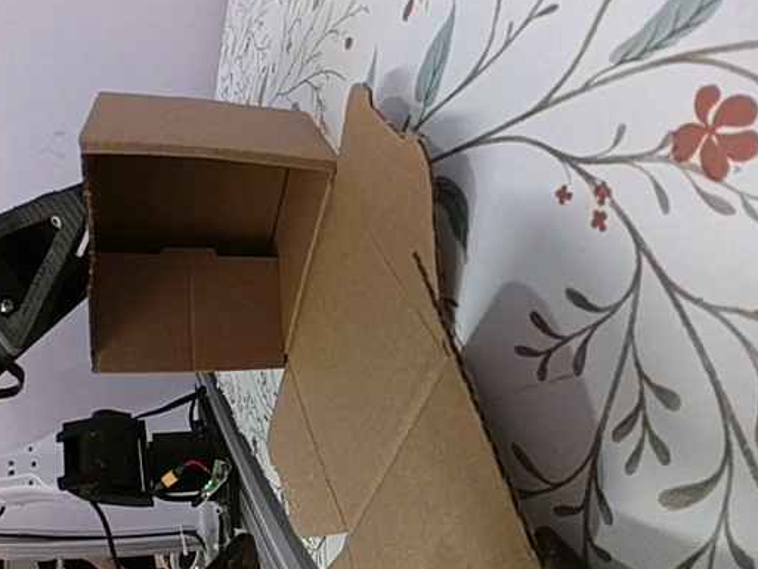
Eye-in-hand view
Direction check: does moving the box at (251,249) to the floral cloth at (631,111) mean going left or right in the image?
right
camera-relative depth of the box at (251,249) versus the floral cloth at (631,111): closer or farther?
farther
